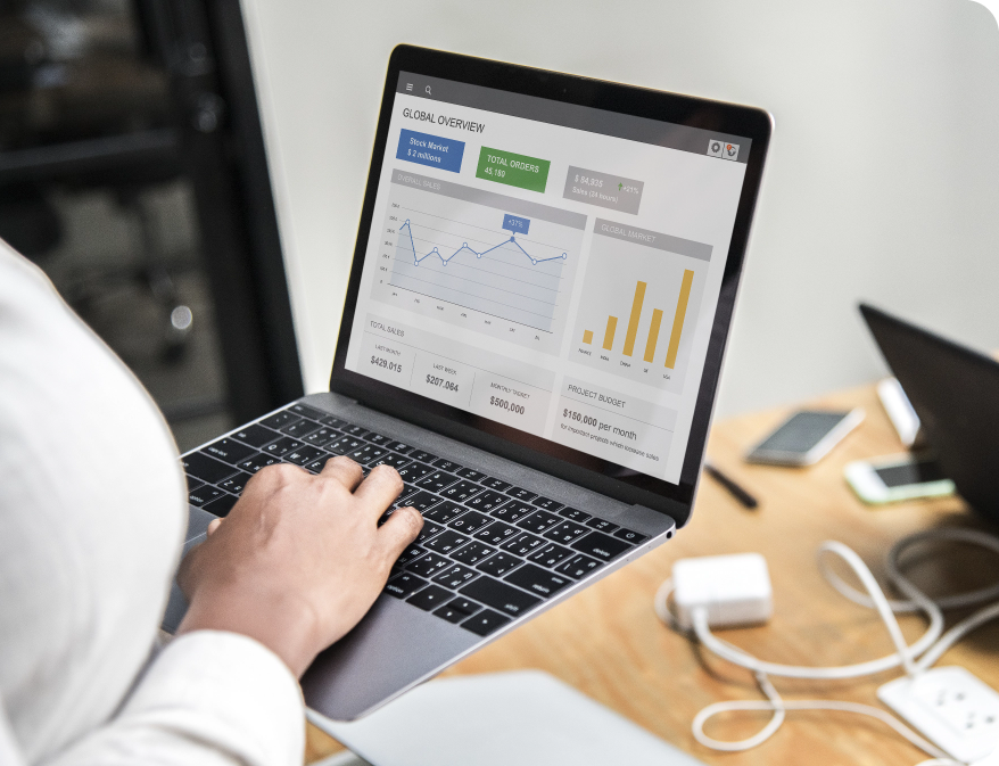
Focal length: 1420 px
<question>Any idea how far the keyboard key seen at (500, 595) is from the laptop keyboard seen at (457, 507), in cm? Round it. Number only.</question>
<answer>8</answer>
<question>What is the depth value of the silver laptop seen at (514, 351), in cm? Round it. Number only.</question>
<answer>80</answer>
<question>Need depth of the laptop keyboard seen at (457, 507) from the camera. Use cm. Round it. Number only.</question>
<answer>78</answer>
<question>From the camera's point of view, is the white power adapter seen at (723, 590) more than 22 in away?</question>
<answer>yes</answer>
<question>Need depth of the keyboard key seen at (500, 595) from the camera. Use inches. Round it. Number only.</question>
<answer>28</answer>
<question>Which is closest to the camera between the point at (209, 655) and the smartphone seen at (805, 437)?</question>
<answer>point at (209, 655)</answer>
